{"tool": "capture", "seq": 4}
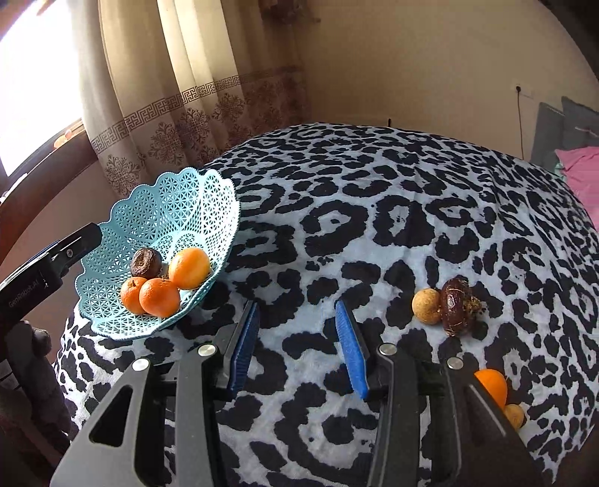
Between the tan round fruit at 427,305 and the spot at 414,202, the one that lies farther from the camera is the spot at 414,202.
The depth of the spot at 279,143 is 40 centimeters.
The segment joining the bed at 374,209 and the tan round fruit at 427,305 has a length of 12 centimeters.
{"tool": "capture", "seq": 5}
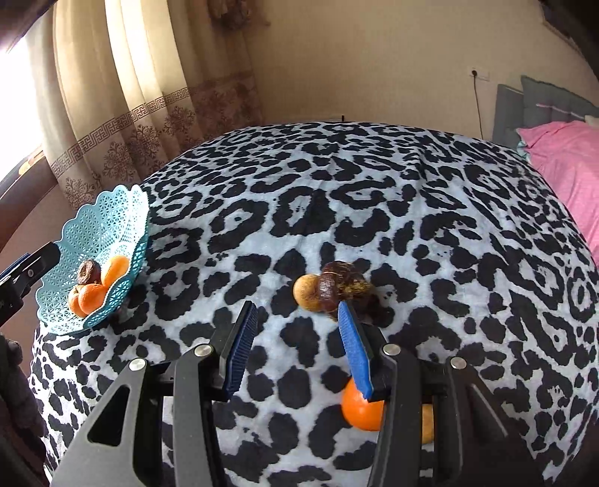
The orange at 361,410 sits 9 centimeters from the camera.
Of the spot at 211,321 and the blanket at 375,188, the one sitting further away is the blanket at 375,188.
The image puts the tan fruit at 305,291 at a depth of 15 centimeters.
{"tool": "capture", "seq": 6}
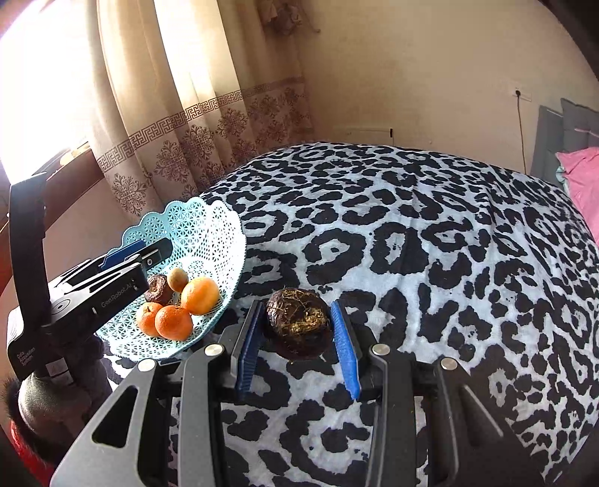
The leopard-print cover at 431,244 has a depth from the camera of 22 centimeters.
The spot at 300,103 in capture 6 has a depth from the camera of 136 centimeters.
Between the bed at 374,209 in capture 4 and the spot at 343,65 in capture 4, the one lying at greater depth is the spot at 343,65 in capture 4.
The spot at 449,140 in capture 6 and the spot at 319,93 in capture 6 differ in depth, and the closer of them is the spot at 449,140 in capture 6.
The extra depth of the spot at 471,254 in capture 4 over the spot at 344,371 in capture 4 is 4 centimeters.
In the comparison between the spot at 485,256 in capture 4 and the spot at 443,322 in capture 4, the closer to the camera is the spot at 443,322 in capture 4.
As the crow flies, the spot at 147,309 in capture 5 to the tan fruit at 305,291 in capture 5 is 16 centimeters.
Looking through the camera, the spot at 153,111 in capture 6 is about 47 centimeters away.
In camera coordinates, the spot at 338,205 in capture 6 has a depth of 30 centimeters.
